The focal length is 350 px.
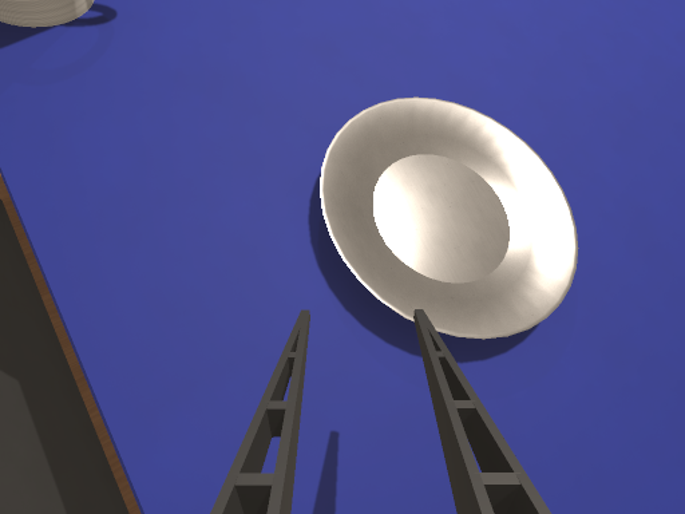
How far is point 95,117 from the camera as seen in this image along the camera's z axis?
0.859 ft

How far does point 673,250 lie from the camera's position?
1.086ft

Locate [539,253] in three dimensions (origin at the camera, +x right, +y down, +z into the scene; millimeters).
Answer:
(159, -3, 280)

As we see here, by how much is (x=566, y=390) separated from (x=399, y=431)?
0.13 meters

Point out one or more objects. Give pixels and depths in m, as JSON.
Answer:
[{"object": "plate", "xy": [448, 217], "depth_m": 0.287}]

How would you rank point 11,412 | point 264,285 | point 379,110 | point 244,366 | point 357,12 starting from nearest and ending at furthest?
point 244,366 < point 264,285 < point 379,110 < point 357,12 < point 11,412

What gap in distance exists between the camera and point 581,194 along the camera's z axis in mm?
336

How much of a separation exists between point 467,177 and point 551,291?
0.12 m

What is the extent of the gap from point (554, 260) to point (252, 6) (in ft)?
1.21

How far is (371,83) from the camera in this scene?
0.34 meters

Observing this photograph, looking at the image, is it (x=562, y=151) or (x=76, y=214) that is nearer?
(x=76, y=214)

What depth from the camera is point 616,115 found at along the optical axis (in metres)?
0.40

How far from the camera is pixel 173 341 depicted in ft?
0.70

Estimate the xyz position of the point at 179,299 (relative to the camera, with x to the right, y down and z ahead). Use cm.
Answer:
(-10.4, 2.7, 22.3)

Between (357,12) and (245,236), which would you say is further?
(357,12)

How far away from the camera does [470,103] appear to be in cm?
35.5

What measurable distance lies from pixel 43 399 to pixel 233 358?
0.65 m

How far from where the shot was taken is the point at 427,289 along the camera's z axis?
9.91 inches
